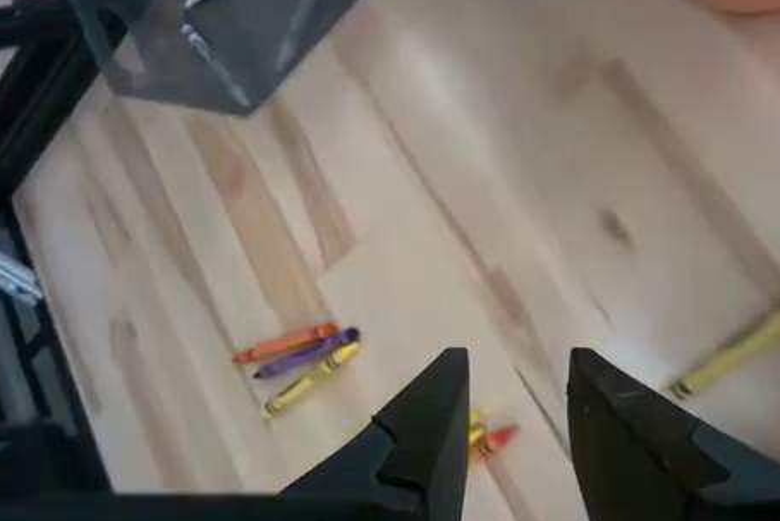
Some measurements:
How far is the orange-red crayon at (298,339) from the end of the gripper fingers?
Close to 276 mm.
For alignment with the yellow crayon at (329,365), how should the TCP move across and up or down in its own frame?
The alignment correction needed for the yellow crayon at (329,365) in the tool frame is 102 mm left and 112 mm down.
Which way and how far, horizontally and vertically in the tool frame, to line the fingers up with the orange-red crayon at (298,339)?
It's 124 mm left and 102 mm down in the gripper's frame.
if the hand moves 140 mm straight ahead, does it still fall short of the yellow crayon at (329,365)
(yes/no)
Yes
